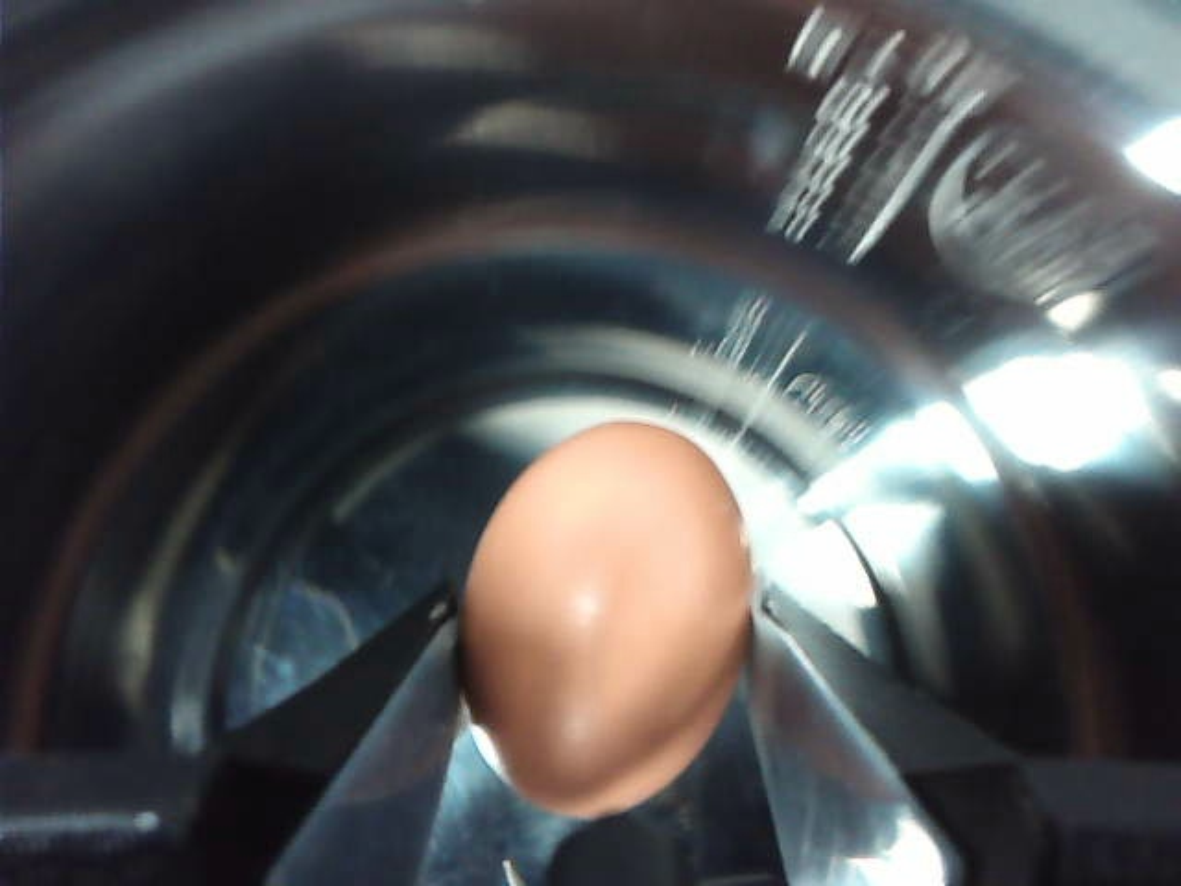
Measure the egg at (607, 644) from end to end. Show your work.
Real size: about 5.3 cm
Endpoints: (607, 425), (607, 813)
Size in pixels = 813 - 425 = 388 px
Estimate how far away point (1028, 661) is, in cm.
15.1
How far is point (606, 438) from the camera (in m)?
0.123
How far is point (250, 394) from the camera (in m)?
0.170
